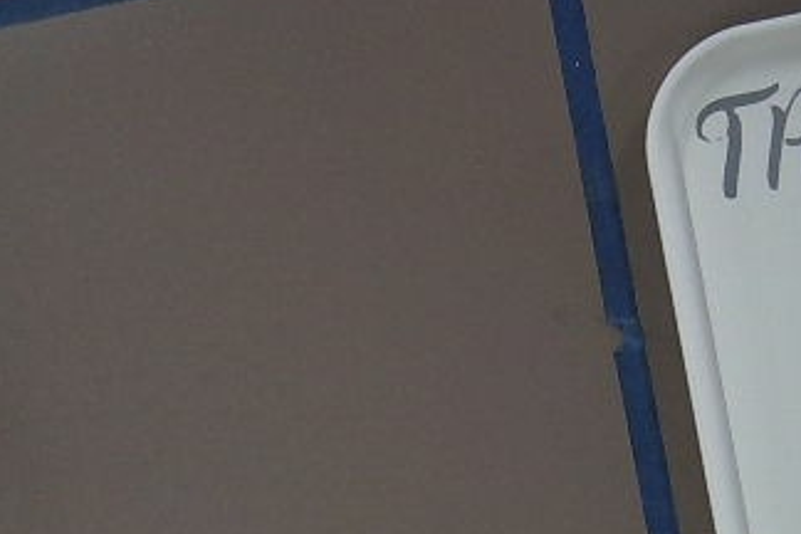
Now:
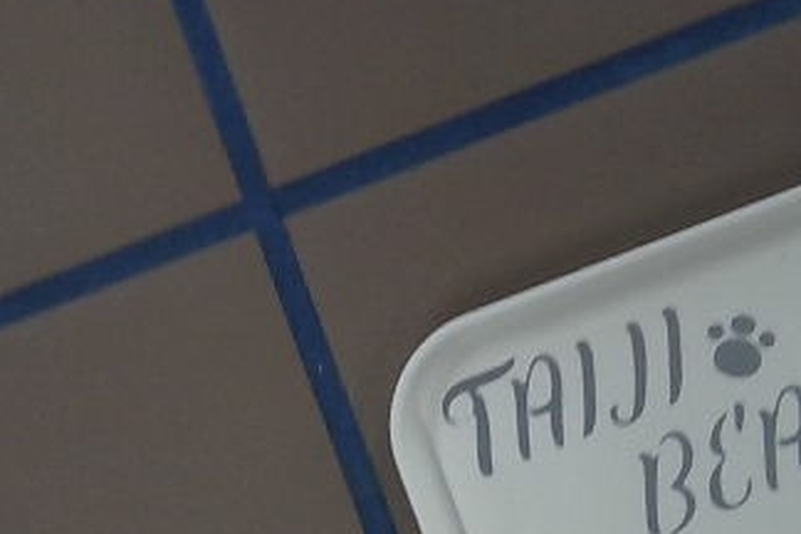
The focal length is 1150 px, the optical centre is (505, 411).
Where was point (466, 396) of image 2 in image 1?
[722, 114]
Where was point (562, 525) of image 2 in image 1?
[796, 263]
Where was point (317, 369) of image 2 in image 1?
[574, 66]
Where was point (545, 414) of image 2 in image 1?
[800, 145]
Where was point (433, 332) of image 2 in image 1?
[701, 43]
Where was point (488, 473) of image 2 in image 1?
[731, 196]
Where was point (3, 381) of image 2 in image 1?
[254, 28]
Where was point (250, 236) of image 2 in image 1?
out of view
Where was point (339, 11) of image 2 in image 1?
out of view
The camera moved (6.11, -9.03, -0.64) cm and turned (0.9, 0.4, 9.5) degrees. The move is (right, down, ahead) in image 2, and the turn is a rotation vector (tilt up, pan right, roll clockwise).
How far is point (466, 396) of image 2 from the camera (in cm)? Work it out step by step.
In image 1: (722, 114)
Lens distortion: small
With the camera's turn undone = (722, 114) rotated by (-0.9, -0.4, -9.5) degrees = (663, 103)
Parallax in y = 103 - 396 = -293 px
Pixels from centre = 103 - 411 = -308 px
Depth = (focal length * move down - pixels from centre * move ahead) / parallax = (1150 * (-9.03) - (-308) * (-0.64)) / (-293) = (-10384.5 - 197.12) / (-293) = -10581.62 / (-293) = 36.1 cm
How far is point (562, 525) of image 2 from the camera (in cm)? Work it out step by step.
In image 1: (796, 263)
Lens distortion: small
With the camera's turn undone = (796, 263) rotated by (-0.9, -0.4, -9.5) degrees = (760, 236)
Parallax in y = 236 - 525 = -289 px
Pixels from centre = 236 - 411 = -175 px
Depth = (focal length * move down - pixels from centre * move ahead) / parallax = (1150 * (-9.03) - (-175) * (-0.64)) / (-289) = (-10384.5 - 112) / (-289) = -10496.5 / (-289) = 36.3 cm
